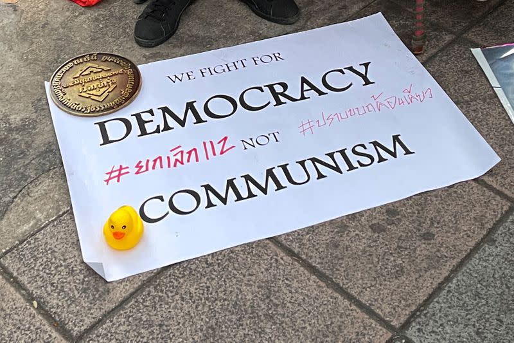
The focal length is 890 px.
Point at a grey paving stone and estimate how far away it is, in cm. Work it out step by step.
Pixel: (399, 246)
Endpoints: (317, 267), (505, 209)
Size in the image = √((505 − 317)² + (267 − 209)²) = 197 px
True size ≈ 37.1 cm
Depth = focal length × true size ÷ size in the image = 890 × 37.1 ÷ 197 = 167.6 cm
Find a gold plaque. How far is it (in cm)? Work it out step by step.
Pixel: (95, 84)
Endpoints: (51, 91), (140, 77)
Size in the image = √((140 − 51)² + (91 − 77)²) = 90 px
True size ≈ 19.9 cm
Depth = focal length × true size ÷ size in the image = 890 × 19.9 ÷ 90 = 196.8 cm
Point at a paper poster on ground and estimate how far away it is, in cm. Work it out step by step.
Pixel: (264, 142)
Endpoints: (71, 187), (453, 103)
Size in the image = √((453 − 71)² + (187 − 103)²) = 391 px
True size ≈ 80.7 cm
Depth = focal length × true size ÷ size in the image = 890 × 80.7 ÷ 391 = 183.7 cm
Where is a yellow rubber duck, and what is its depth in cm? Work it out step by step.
Pixel: (123, 228)
Endpoints: (116, 249), (130, 206)
Size in the image = √((130 − 116)² + (249 − 206)²) = 45 px
True size ≈ 8.3 cm
Depth = focal length × true size ÷ size in the image = 890 × 8.3 ÷ 45 = 164.2 cm
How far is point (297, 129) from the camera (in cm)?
185.7
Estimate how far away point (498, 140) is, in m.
1.82
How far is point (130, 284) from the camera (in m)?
1.63
